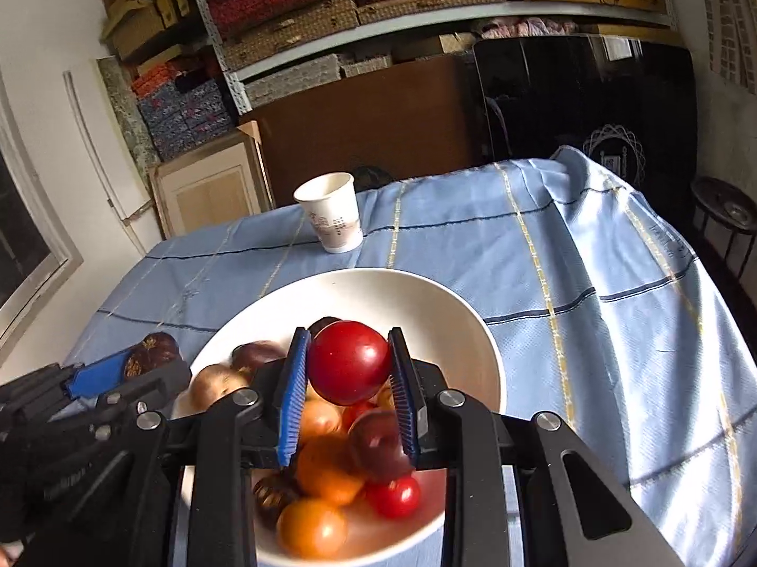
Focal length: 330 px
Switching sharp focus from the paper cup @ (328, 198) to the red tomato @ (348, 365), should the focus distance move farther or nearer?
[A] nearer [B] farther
[A]
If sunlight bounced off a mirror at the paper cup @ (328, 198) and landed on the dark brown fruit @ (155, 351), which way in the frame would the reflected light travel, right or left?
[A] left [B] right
[A]
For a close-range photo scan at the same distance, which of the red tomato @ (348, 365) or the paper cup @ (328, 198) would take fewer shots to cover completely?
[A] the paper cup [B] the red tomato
[B]
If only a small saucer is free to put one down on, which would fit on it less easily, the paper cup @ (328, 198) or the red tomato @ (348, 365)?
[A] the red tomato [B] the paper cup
[B]
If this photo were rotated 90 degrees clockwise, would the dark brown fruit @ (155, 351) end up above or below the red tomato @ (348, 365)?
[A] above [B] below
[A]
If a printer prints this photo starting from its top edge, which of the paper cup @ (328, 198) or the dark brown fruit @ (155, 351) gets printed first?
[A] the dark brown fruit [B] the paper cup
[B]
